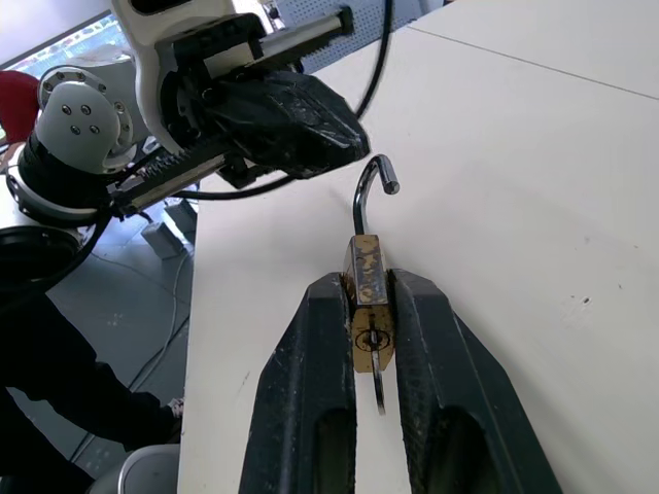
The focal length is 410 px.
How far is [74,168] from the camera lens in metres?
0.24

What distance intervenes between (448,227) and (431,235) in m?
0.01

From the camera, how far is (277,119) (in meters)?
0.14

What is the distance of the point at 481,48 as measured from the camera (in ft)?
1.46

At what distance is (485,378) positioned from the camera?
0.06 meters

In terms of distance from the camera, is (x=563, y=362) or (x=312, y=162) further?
(x=563, y=362)

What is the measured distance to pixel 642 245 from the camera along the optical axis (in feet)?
0.65

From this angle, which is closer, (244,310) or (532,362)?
(532,362)

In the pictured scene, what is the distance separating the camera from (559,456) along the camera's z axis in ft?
0.50

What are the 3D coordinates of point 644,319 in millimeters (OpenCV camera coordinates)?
(138, 32, 174)

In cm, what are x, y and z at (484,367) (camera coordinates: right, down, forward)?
(2.6, 2.0, 6.5)

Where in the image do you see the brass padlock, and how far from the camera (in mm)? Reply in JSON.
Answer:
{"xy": [368, 270], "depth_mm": 92}

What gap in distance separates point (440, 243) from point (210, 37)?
0.17 m

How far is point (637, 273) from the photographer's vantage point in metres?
0.19

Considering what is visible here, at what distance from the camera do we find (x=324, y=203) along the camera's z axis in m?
0.34

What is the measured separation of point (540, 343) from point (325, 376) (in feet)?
0.52

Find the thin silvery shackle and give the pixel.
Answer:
[363, 197]

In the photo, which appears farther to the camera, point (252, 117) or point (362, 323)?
point (252, 117)

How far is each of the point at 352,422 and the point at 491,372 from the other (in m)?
0.02
